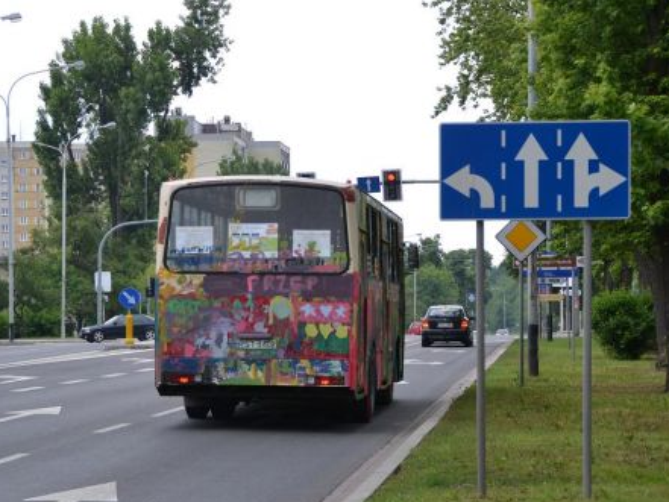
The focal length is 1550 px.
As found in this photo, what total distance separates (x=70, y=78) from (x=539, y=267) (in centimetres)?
4297

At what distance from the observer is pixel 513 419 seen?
18689 mm

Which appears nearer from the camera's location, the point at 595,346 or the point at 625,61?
the point at 625,61

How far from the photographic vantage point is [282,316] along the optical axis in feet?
60.2

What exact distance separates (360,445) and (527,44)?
17.9 metres

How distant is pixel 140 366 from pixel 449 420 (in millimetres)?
18817

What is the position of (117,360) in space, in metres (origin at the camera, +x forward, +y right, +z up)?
(40.21, -5.61, -2.82)

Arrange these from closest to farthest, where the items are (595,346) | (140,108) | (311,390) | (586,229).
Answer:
(586,229) → (311,390) → (595,346) → (140,108)

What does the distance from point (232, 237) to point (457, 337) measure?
38.9m

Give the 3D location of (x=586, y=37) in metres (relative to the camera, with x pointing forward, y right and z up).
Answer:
(22.50, 3.65, 3.10)

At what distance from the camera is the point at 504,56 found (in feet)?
134

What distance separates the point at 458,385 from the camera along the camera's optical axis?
92.9 ft

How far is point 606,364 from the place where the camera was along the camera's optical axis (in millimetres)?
36525

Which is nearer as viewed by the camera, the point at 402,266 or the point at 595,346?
the point at 402,266

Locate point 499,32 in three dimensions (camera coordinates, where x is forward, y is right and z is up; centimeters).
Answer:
(4114, 438, 578)

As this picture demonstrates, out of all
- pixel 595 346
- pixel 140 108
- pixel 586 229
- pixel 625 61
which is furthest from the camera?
pixel 140 108

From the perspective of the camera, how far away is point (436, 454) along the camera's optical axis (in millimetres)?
14422

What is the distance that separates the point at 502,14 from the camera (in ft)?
136

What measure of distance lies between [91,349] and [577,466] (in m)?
39.0

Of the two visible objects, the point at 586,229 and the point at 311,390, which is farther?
the point at 311,390

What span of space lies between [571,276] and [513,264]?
65.6 ft

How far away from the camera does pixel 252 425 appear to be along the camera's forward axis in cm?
1944

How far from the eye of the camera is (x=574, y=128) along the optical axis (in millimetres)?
11164
